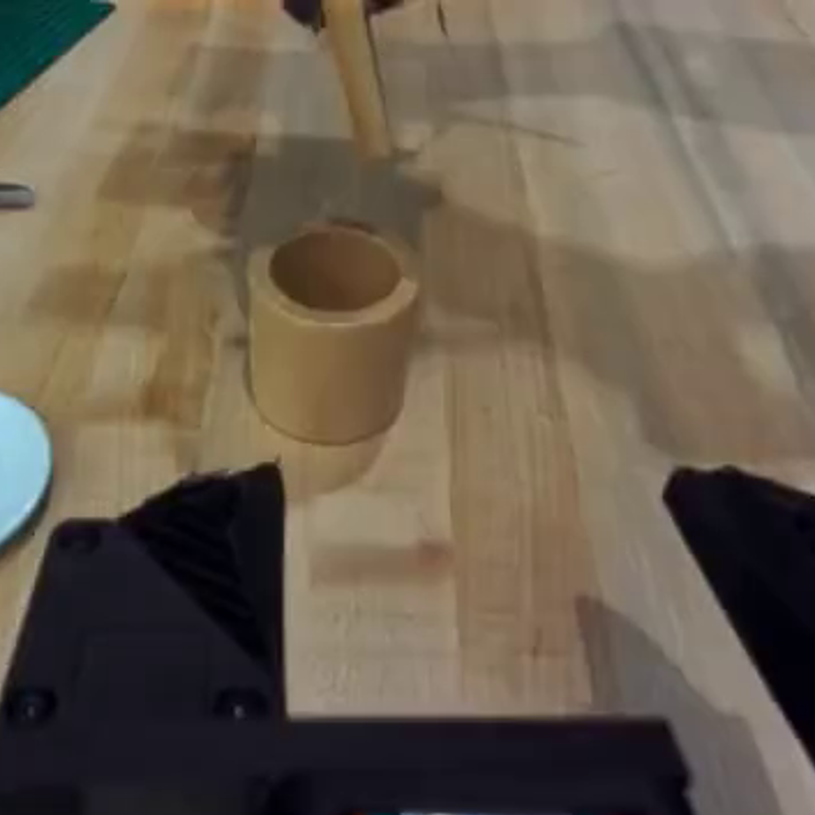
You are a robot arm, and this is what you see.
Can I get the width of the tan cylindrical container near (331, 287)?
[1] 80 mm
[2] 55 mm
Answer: [2]
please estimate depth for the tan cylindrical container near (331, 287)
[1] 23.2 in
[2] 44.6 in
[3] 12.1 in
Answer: [3]
